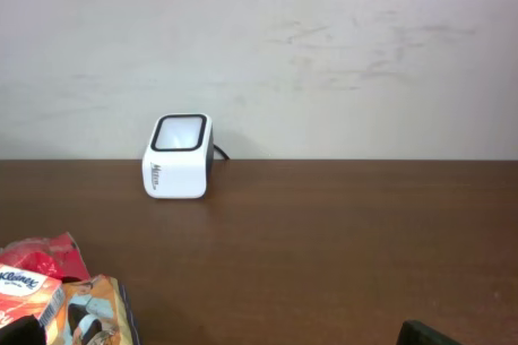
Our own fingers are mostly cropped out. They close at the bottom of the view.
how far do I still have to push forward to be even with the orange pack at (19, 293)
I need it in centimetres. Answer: approx. 13.7 centimetres
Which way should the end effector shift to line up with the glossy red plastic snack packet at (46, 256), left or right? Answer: left
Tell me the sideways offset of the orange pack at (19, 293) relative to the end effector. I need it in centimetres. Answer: left 14.2 centimetres
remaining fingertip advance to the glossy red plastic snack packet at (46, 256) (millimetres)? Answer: approx. 212 millimetres
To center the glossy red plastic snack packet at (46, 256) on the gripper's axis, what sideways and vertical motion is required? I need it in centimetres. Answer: left 15.9 centimetres, down 11.3 centimetres
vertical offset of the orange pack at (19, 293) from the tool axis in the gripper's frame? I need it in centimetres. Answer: down 9.6 centimetres
